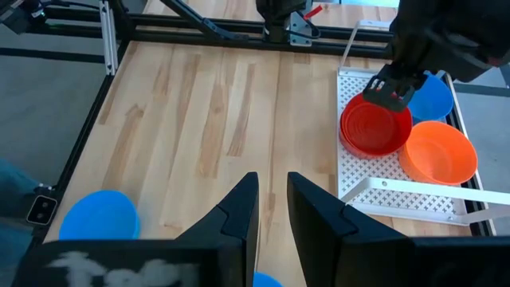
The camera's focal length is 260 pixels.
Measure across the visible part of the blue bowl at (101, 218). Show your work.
Physical span: about 10.9 cm
Opposite edges: (66, 215), (137, 215)
Apparent span = 137 - 66 = 71 px
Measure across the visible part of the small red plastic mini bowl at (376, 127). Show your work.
Physical span: about 11.8 cm
Opposite edges: (340, 118), (406, 139)
Apparent span = sqrt((406 - 340)^2 + (139 - 118)^2) = 69 px
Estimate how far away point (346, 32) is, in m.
0.621
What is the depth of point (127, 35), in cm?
62.6
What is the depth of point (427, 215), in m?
0.447
